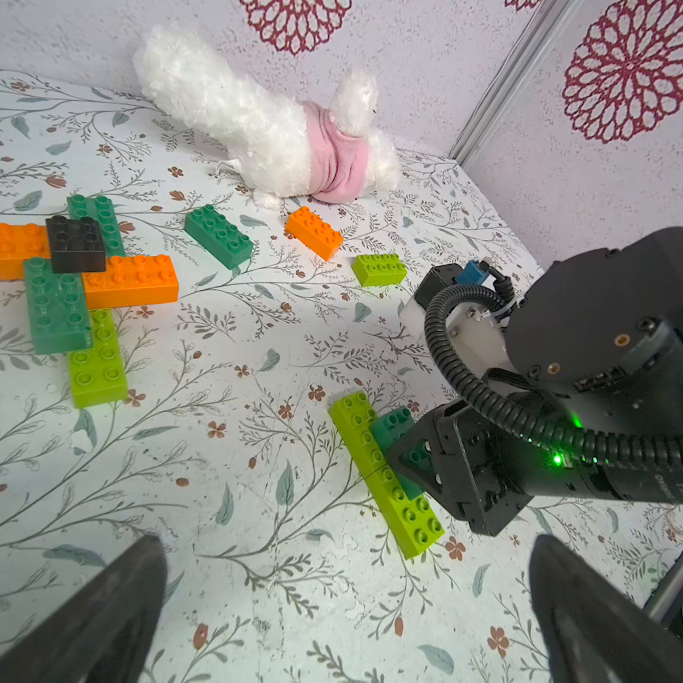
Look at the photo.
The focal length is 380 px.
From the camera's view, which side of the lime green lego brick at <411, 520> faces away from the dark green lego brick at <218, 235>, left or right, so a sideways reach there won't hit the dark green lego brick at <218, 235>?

right

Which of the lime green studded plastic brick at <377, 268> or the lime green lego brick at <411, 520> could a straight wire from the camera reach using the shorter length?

the lime green lego brick

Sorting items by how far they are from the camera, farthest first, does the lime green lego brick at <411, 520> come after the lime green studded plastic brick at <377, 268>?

yes

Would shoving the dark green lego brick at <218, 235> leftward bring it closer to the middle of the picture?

no

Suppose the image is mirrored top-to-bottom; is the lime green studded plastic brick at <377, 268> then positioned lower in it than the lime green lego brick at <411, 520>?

yes

